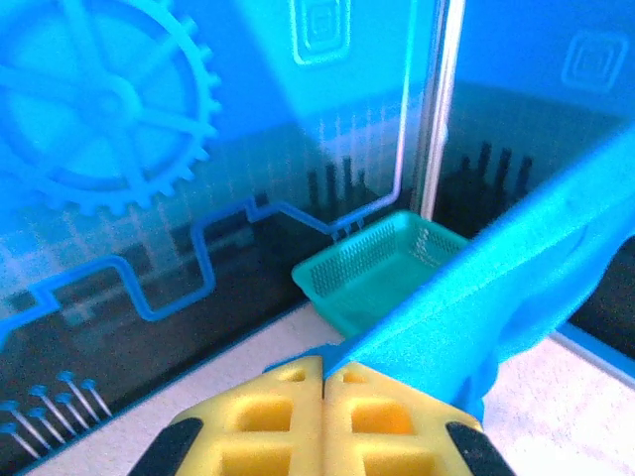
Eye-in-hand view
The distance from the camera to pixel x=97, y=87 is 441 mm.
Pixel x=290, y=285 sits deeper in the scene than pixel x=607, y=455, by 238 mm.
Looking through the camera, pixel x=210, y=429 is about 60 mm away.
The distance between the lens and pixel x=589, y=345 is 735 mm.
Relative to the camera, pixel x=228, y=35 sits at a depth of 505 mm.
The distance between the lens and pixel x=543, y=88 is 640 mm.
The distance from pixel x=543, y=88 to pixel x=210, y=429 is 755 mm.
